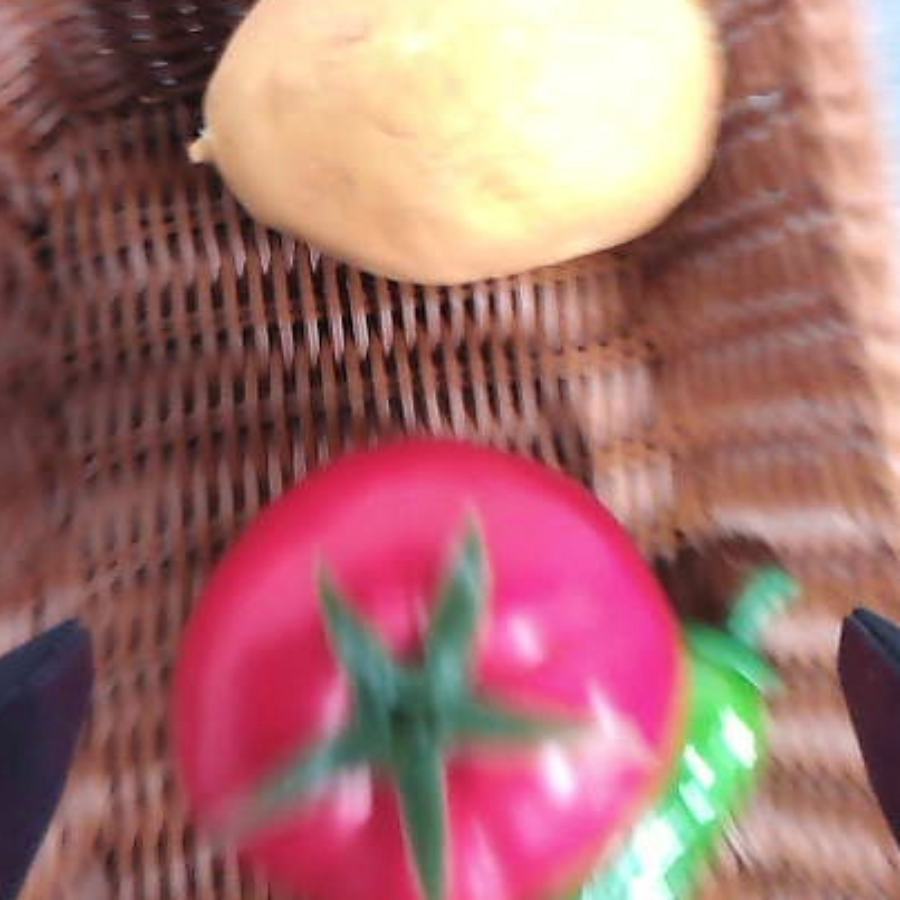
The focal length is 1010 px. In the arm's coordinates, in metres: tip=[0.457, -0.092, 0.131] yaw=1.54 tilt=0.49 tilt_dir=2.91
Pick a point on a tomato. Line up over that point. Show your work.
Tomato: at (432, 673)
Spot straight below the gripper: (462, 627)
Offset right in the picture ≈ -0.005 m
Offset up in the picture ≈ -0.006 m
Picture right, in the arm's axes = (cos(yaw), sin(yaw)) = (cos(1.54), sin(1.54)) = (0.031, 1.000)
Picture up, in the arm's axes = (-sin(yaw), cos(yaw)) = (-1.000, 0.031)
Move = offset right · picture right + offset up · picture up = -0.005 · (0.031, 1.000) + (-0.006) · (-1.000, 0.031) = (0.006, -0.005) m
Target = tip + move = (0.457, -0.092) + (0.006, -0.005) = (0.463, -0.097) m
Distance to move = √(0.006² + (-0.005)²) = 0.008 m
Lined up before moving (within 0.02 m)? 0.008 < 0.02, so yes
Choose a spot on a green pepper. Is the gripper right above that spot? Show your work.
Green pepper: at (639, 892)
Spot straight below the gripper: (462, 627)
Offset right in the picture ≈ 0.037 m
Offset up in the picture ≈ -0.053 m
Picture right, in the arm's axes = (cos(yaw), sin(yaw)) = (cos(1.54), sin(1.54)) = (0.031, 1.000)
Picture up, in the arm's axes = (-sin(yaw), cos(yaw)) = (-1.000, 0.031)
Move = offset right · picture right + offset up · picture up = 0.037 · (0.031, 1.000) + (-0.053) · (-1.000, 0.031) = (0.054, 0.035) m
Target = tip + move = (0.457, -0.092) + (0.054, 0.035) = (0.511, -0.057) m
Distance to move = √(0.054² + 0.035²) = 0.064 m
Lined up (within 0.02 m)? 0.064 ≥ 0.02, so no
